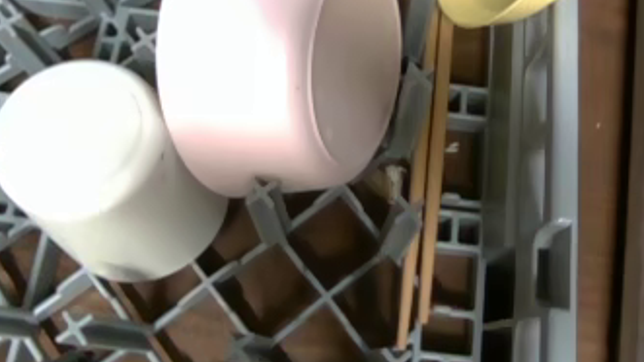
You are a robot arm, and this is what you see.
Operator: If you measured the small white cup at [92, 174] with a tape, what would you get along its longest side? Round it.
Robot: 10 cm
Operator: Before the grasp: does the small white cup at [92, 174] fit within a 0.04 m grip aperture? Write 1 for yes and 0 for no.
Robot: 0
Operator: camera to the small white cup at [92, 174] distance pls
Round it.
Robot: 21 cm
